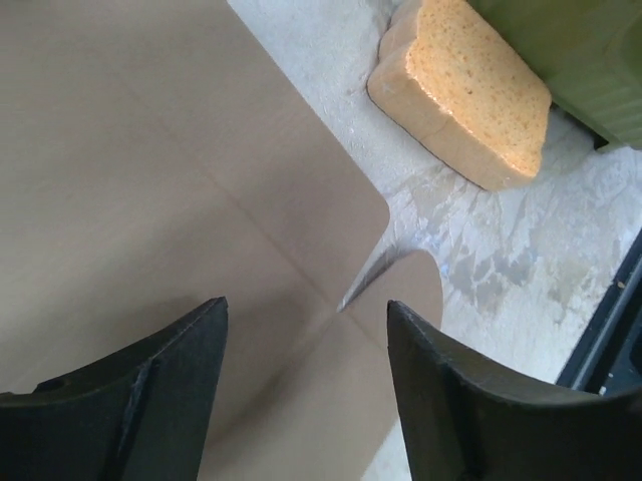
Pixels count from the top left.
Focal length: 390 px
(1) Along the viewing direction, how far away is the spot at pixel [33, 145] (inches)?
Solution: about 5.4 in
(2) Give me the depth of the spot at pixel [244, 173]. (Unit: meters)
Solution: about 0.175 m
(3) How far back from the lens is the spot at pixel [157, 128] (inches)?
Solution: about 6.3 in
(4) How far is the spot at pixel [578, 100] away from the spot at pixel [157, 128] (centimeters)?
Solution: about 26.0 cm
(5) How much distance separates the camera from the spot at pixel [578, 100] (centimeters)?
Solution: about 25.7 cm
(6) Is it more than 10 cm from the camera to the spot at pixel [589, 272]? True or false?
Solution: true
